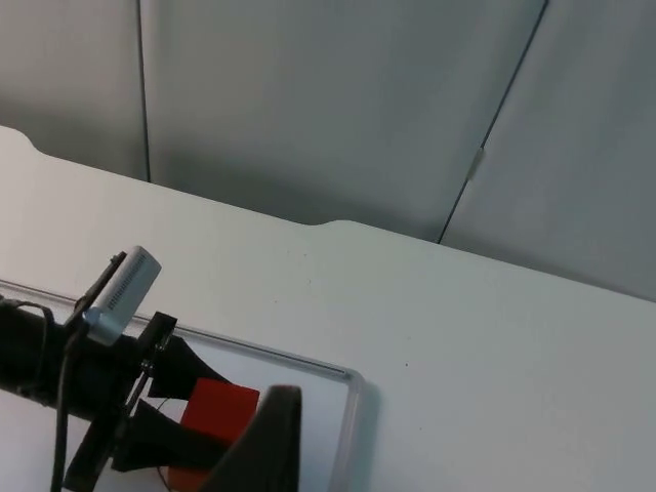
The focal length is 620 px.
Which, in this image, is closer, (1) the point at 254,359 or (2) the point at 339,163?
(1) the point at 254,359

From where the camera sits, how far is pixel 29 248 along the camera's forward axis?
67.1 cm

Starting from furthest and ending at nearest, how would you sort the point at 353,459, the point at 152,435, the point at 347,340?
the point at 347,340 → the point at 353,459 → the point at 152,435

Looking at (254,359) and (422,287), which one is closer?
(254,359)

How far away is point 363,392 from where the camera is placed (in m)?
0.629

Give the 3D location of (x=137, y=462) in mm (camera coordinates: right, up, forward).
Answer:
(-124, -130, 413)

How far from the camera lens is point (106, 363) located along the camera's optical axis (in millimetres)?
421

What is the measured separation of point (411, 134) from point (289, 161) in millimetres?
159

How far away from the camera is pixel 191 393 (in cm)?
47.4

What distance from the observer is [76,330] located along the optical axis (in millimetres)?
404

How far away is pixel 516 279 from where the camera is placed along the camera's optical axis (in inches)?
30.80

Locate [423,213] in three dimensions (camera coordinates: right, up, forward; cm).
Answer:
(12.4, 6.4, 79.7)

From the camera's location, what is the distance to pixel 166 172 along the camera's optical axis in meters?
0.838

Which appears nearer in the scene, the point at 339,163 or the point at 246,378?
the point at 246,378

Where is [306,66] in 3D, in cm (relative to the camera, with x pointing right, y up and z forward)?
(-2.2, 21.4, 67.6)

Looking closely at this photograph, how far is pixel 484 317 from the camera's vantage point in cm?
73.0

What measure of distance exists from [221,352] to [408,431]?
199mm

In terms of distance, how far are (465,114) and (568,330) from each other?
0.282 meters

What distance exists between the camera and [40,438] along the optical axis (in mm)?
532

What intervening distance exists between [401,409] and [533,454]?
0.136 m

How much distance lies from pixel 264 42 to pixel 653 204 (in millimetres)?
464

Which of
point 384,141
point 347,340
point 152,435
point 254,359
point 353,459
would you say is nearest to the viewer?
point 152,435

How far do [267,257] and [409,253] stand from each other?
0.590 ft
